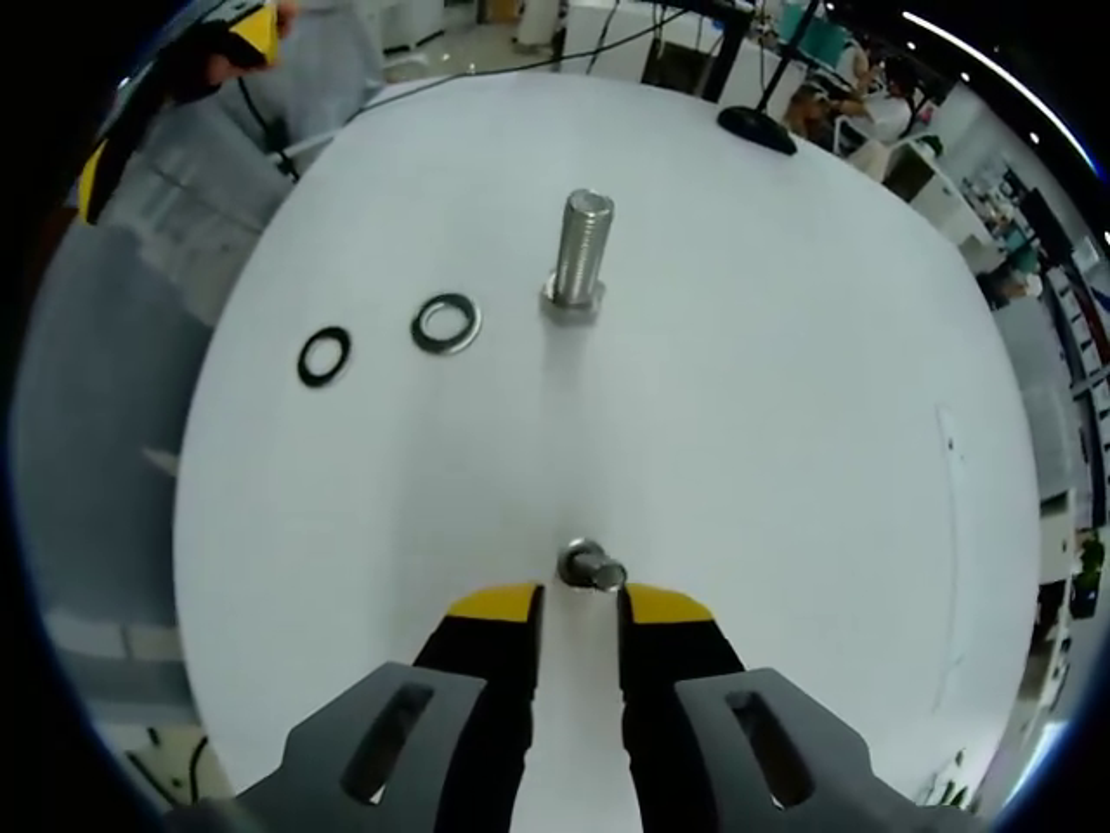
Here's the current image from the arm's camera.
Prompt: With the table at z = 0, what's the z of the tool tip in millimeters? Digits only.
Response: 15

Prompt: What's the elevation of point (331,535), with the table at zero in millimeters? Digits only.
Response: 0

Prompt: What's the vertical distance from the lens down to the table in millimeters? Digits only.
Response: 152

